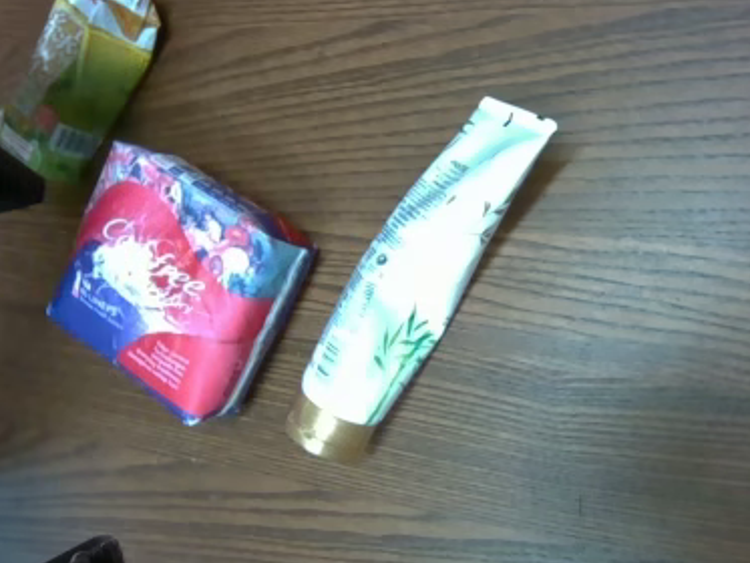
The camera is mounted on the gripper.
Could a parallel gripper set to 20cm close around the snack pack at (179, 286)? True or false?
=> True.
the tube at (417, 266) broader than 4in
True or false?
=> False.
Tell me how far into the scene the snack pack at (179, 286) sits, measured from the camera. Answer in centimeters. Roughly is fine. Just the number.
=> 36
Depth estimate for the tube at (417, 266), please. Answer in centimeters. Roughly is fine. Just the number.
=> 33
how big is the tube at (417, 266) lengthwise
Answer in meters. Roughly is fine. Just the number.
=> 0.21
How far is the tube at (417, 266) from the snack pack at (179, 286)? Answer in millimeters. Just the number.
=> 133
